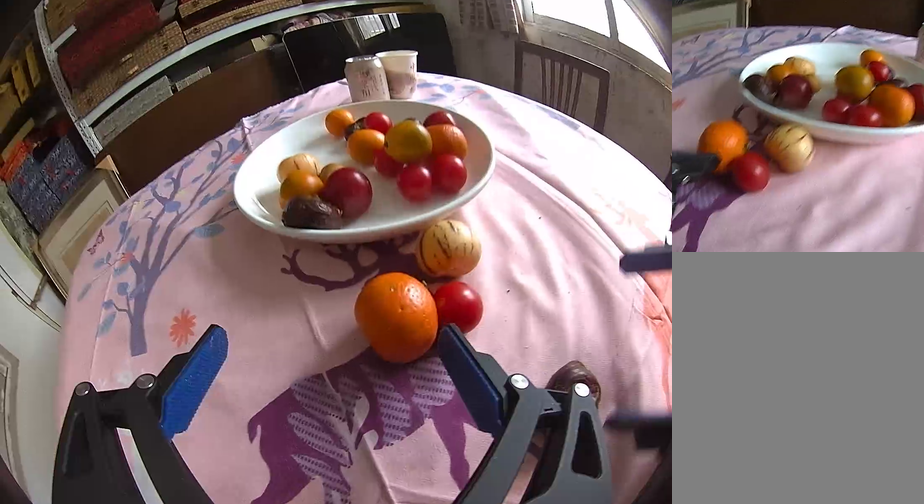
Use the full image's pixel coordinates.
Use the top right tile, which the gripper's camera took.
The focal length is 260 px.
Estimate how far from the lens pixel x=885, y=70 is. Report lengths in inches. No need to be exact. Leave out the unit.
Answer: 12
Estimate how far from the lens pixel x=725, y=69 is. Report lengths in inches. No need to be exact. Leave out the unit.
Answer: 16
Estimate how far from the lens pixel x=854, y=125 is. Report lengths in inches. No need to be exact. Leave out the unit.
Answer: 9
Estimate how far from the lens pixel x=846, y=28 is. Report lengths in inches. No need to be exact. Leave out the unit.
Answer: 25
